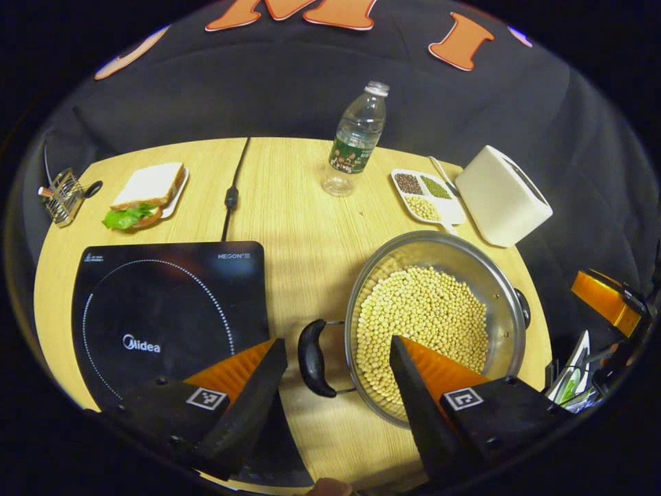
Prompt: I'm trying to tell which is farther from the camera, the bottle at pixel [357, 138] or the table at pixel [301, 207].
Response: It's the table.

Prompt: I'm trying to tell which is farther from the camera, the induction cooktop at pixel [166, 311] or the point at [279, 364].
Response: It's the induction cooktop at pixel [166, 311].

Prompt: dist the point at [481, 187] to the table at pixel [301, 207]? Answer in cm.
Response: Just about 35.2 cm.

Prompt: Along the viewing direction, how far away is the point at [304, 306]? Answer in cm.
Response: 23.4 cm.

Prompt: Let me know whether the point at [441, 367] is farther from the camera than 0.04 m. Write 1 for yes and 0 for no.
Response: 1

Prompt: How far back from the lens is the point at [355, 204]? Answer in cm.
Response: About 34.7 cm from the camera.

